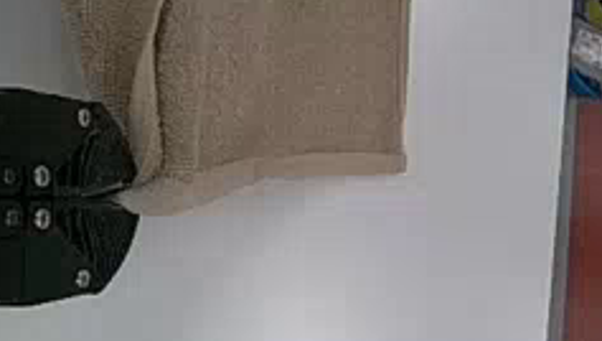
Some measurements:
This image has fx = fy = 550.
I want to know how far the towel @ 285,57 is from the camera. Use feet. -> 1.1 ft
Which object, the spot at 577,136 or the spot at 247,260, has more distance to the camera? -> the spot at 577,136
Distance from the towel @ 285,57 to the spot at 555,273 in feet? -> 6.4 ft
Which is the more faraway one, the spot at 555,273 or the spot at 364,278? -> the spot at 555,273
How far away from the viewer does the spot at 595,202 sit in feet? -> 7.2 ft
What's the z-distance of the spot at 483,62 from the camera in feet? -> 1.6 ft
